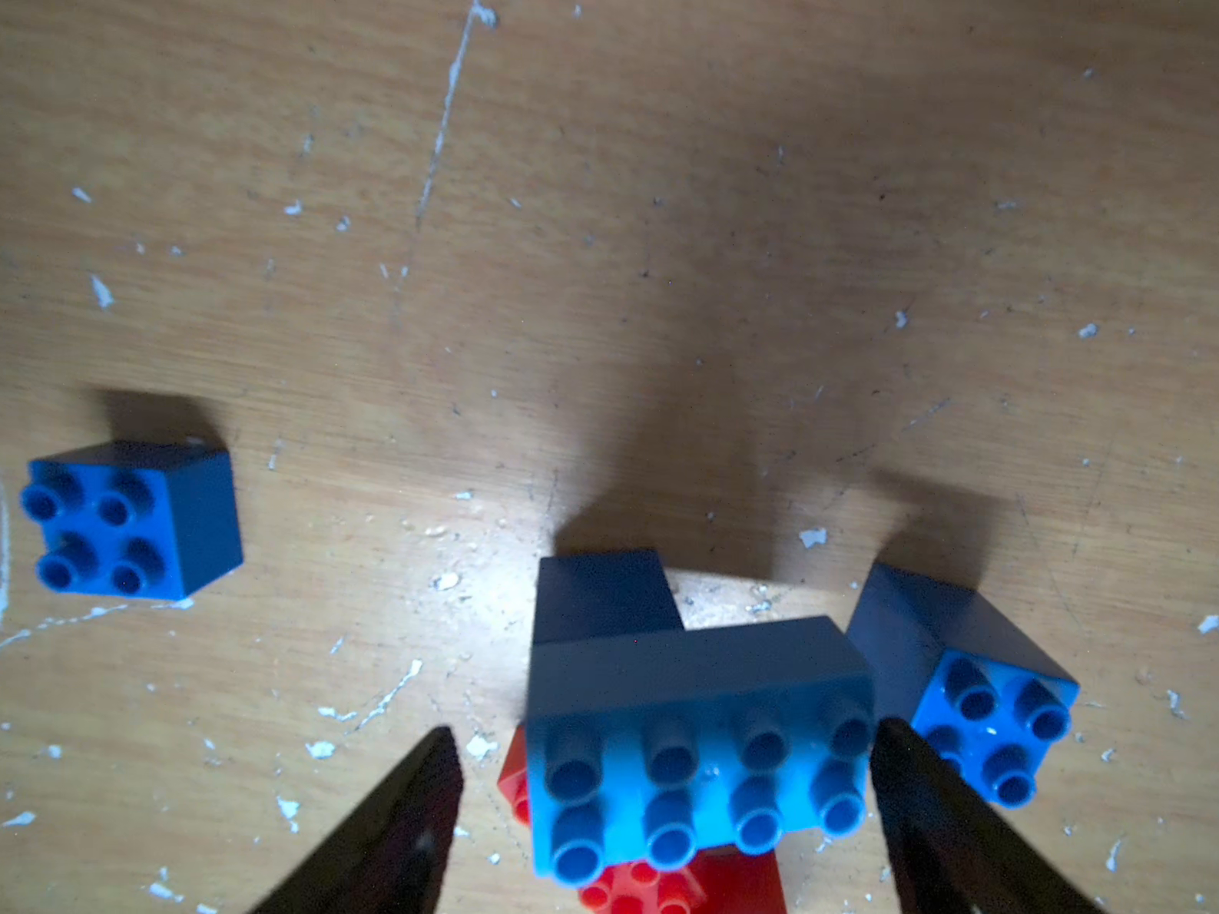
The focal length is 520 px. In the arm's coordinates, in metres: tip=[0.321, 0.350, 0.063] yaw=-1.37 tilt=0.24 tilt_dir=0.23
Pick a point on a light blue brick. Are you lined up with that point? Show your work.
Light blue brick: pixel (697, 766)
Where the gripper would land: (657, 751)
Error right in the picture: about 0.006 m
Error up in the picture: about 0.012 m, after correcting for the viewing angle (in raw pixels, the point is below the landing spot)
Picture right, in the arm's axes = (cos(yaw), sin(yaw)) = (cos(-1.37), sin(-1.37)) = (0.199, -0.980)
Picture up, in the arm's axes = (-sin(yaw), cos(yaw)) = (0.980, 0.199)
Move = error right * picture right + error up * picture up = 0.006 * (0.199, -0.980) + 0.012 * (0.980, 0.199) = (0.013, -0.003) m
New position = tip + move = (0.321, 0.350) + (0.013, -0.003) = (0.334, 0.347) m
Length of the move = sqrt(0.013^2 + (-0.003)^2) = 0.013 m
Lined up (within 0.02 m)? 0.013 < 0.02, so yes
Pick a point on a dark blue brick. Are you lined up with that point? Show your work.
Dark blue brick: pixel (597, 594)
Where the gripper would land: (657, 751)
Error right in the picture: about -0.014 m
Error up in the picture: about 0.015 m
Picture right, in the arm's axes = (cos(yaw), sin(yaw)) = (cos(-1.37), sin(-1.37)) = (0.199, -0.980)
Picture up, in the arm's axes = (-sin(yaw), cos(yaw)) = (0.980, 0.199)
Move = error right * picture right + error up * picture up = -0.014 * (0.199, -0.980) + 0.015 * (0.980, 0.199) = (0.012, 0.017) m
New position = tip + move = (0.321, 0.350) + (0.012, 0.017) = (0.333, 0.367) m
Length of the move = sqrt(0.012^2 + 0.017^2) = 0.021 m
Lined up (within 0.02 m)? 0.021 >= 0.02, so no
